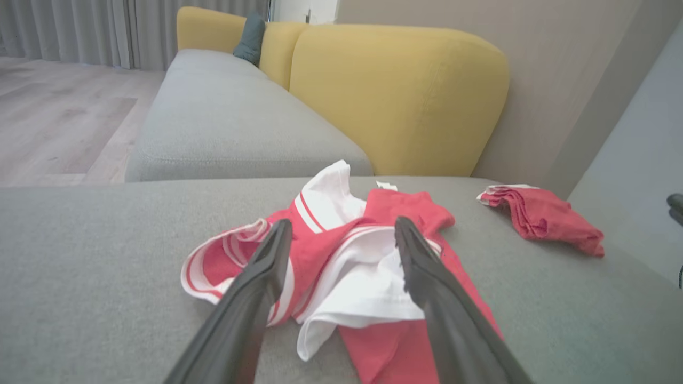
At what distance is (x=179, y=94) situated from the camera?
79.0 cm

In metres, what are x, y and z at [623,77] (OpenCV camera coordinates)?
(0.678, -0.305, 0.587)

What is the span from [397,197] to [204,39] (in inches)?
103.64

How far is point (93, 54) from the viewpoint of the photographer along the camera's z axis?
251.0cm

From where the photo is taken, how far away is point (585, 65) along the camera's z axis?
57.5 centimetres

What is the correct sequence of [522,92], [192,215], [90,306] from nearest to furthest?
[90,306], [192,215], [522,92]

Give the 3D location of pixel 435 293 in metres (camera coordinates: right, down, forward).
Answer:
(0.026, 0.025, 0.072)

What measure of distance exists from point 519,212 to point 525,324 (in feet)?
0.691

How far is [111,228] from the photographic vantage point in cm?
24.8

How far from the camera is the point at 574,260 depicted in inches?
14.66

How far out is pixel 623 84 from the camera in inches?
23.80

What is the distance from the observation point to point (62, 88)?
5.668 feet

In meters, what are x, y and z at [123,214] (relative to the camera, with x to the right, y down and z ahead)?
(-0.233, 0.011, 0.271)

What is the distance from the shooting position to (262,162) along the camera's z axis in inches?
22.17

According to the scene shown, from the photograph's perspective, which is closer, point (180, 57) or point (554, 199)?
point (554, 199)

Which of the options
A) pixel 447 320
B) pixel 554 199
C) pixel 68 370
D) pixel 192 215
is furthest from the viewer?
pixel 554 199

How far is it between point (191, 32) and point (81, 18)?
4.229ft

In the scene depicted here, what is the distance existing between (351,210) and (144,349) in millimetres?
233

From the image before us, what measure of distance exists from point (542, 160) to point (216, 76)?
125.0cm

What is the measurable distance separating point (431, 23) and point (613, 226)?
2.995ft

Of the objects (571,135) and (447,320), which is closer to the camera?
(447,320)

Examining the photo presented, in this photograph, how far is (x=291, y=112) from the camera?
0.838 meters

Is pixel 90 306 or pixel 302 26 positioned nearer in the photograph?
pixel 90 306
